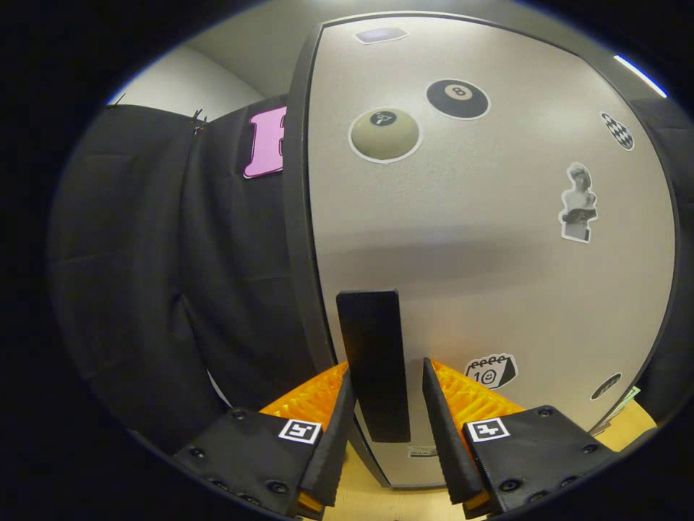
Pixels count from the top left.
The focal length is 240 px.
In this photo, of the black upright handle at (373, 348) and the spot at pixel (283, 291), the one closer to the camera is the black upright handle at (373, 348).
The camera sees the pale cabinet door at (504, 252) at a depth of 11cm.
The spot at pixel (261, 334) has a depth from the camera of 66cm.
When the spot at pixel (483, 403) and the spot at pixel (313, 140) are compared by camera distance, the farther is the spot at pixel (313, 140).
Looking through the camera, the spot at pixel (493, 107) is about 10cm away.
